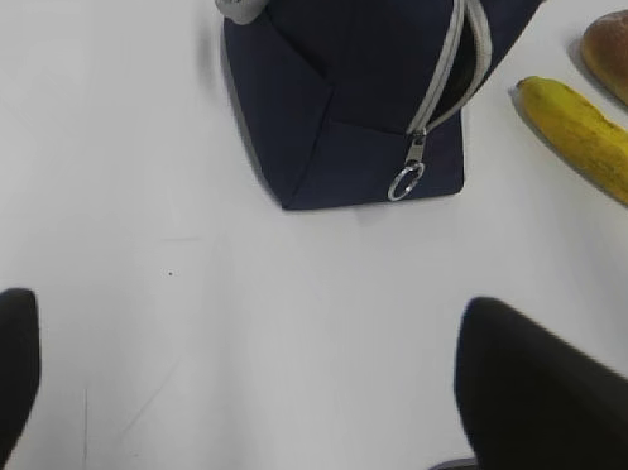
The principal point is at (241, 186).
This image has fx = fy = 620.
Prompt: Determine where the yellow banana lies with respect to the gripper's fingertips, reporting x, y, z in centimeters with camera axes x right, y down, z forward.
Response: 25.7, -6.2, 34.2

